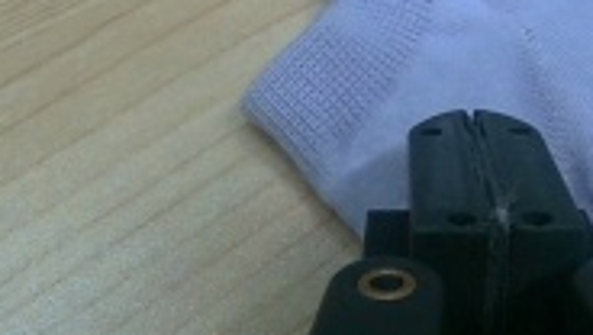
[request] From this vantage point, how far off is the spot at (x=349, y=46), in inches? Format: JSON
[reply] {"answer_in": 4.6}
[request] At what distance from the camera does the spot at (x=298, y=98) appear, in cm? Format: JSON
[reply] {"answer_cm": 11.4}
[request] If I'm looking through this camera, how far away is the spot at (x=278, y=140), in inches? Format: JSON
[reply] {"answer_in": 4.5}
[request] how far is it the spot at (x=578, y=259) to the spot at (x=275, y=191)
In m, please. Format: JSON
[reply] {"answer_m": 0.055}
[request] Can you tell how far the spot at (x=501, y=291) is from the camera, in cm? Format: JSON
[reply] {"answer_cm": 7.2}
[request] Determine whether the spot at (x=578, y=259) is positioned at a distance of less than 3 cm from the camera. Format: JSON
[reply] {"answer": false}
